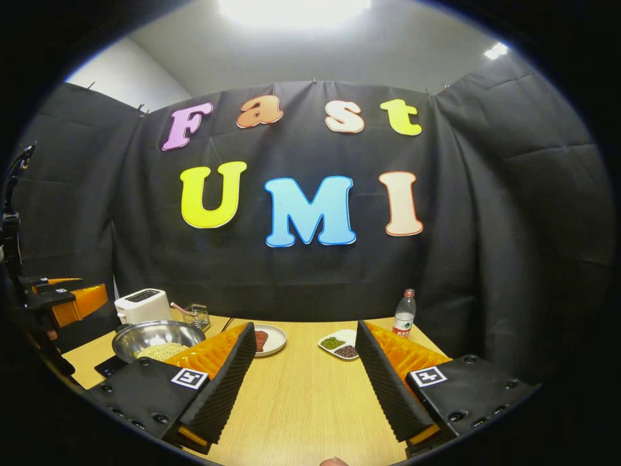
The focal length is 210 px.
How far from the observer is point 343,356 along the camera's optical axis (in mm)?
490

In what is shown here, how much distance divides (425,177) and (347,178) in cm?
37.8

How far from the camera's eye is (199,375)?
0.193 ft

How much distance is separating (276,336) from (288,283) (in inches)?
10.07

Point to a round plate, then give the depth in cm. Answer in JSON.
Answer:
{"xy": [273, 340], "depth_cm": 60.0}

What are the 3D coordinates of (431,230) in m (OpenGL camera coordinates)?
(0.530, 0.014, -0.805)

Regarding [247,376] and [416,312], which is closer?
[247,376]

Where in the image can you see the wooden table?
(305, 400)

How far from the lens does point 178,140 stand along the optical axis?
81.8 centimetres

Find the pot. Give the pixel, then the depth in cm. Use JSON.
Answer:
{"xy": [158, 336], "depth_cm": 41.5}

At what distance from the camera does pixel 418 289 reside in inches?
31.22

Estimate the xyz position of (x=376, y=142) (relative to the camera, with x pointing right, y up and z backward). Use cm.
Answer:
(30.9, 48.0, -84.8)

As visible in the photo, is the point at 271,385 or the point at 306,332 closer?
the point at 271,385

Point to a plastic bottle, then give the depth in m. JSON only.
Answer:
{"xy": [404, 314], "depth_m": 0.527}

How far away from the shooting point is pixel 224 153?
2.778ft

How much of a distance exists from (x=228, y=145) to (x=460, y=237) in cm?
116.5

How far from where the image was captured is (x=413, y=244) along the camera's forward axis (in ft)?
2.644

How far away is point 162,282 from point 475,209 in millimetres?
1531

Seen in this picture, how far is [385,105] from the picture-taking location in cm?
87.2

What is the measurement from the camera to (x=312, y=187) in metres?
0.836
